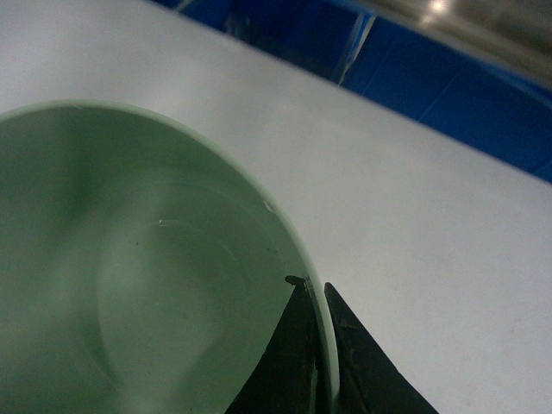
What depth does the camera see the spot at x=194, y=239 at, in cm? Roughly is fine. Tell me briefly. The camera sees the spot at x=194, y=239 at a depth of 12 centimeters.
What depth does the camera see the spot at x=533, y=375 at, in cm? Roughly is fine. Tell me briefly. The camera sees the spot at x=533, y=375 at a depth of 24 centimeters.
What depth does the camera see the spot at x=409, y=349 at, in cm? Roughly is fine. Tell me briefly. The camera sees the spot at x=409, y=349 at a depth of 23 centimeters.
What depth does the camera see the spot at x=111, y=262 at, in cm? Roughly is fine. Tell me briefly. The camera sees the spot at x=111, y=262 at a depth of 13 centimeters.
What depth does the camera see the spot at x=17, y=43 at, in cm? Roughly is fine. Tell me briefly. The camera sees the spot at x=17, y=43 at a depth of 26 centimeters.
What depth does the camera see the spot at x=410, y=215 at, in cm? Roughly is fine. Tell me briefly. The camera sees the spot at x=410, y=215 at a depth of 27 centimeters.
